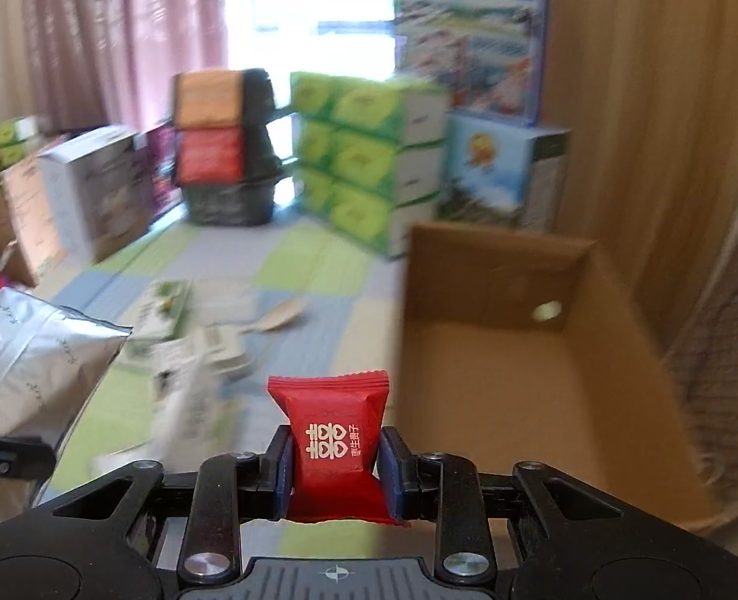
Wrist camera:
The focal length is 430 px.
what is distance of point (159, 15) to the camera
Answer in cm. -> 133.3 centimeters
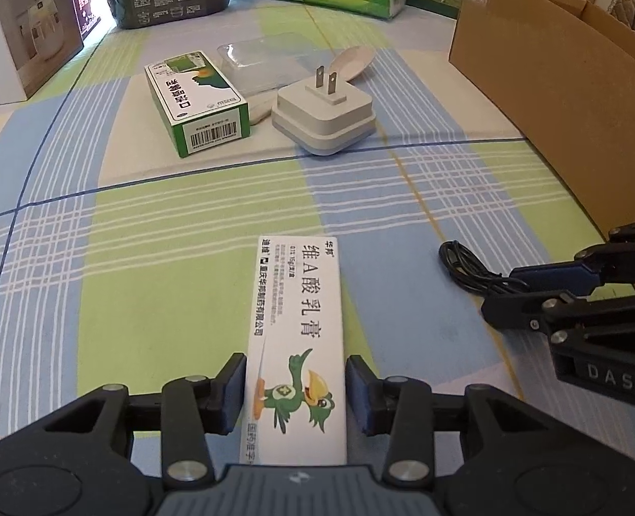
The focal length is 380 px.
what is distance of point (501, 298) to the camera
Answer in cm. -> 17.5 centimeters
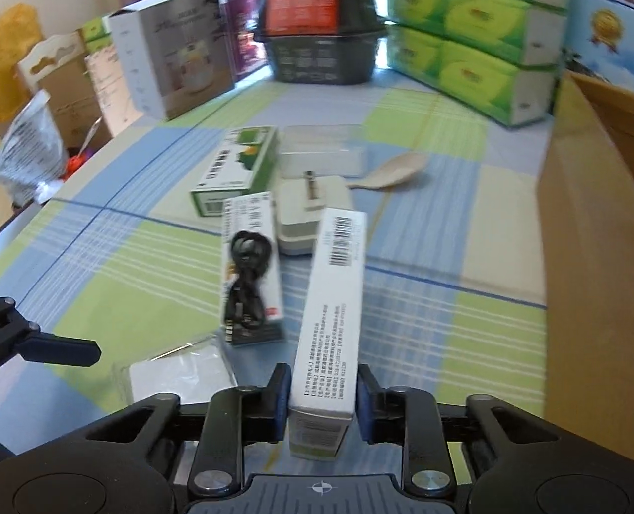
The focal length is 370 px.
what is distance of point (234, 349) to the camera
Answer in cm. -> 24.7 centimeters
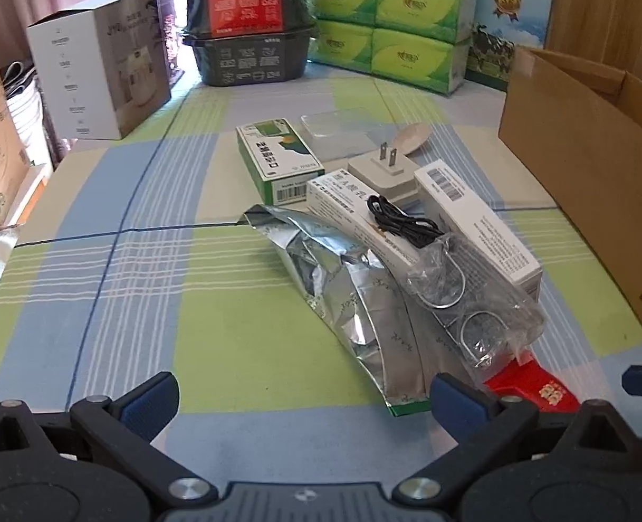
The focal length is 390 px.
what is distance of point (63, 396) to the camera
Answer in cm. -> 21.5 centimeters
